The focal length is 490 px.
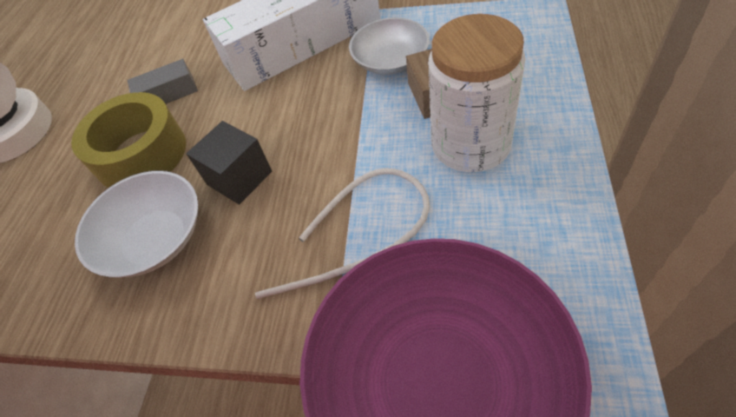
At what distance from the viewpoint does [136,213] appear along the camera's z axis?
1.719 ft

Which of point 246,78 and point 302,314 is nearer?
point 302,314

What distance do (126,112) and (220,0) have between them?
11.03 inches

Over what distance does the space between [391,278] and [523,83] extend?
0.986ft

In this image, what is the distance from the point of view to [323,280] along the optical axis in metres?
0.451

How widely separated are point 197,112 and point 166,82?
0.171 ft

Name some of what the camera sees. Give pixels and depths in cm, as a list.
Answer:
- block (166, 82): 61.0 cm
- cube (230, 162): 48.6 cm
- bowl (388, 44): 63.2 cm

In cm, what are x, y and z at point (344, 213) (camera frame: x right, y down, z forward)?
(-2.4, 0.5, 49.7)

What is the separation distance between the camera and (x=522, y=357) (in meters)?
0.379

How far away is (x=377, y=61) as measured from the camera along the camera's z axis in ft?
2.023

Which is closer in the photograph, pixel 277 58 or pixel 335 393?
pixel 335 393

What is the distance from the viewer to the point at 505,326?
0.394 meters

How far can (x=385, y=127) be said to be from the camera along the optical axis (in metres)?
0.555

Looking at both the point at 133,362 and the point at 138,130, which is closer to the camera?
the point at 133,362

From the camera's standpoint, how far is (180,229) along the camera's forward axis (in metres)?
0.508

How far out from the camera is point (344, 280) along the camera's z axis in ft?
1.273

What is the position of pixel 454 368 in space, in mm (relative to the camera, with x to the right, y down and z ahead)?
(69, 128, 390)

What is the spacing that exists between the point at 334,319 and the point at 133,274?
0.199m
